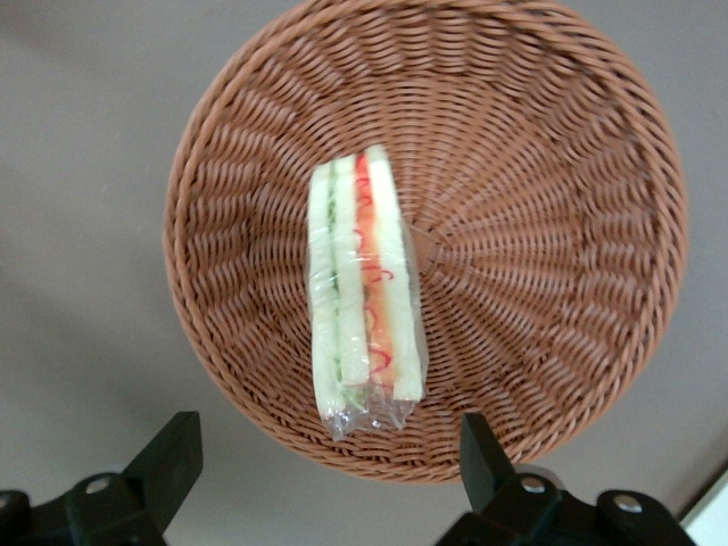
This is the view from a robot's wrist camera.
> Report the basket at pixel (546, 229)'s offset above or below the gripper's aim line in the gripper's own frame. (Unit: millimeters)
64 millimeters up
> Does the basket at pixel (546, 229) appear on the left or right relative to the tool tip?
right
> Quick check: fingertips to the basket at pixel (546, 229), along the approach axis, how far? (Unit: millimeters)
approx. 126 millimeters
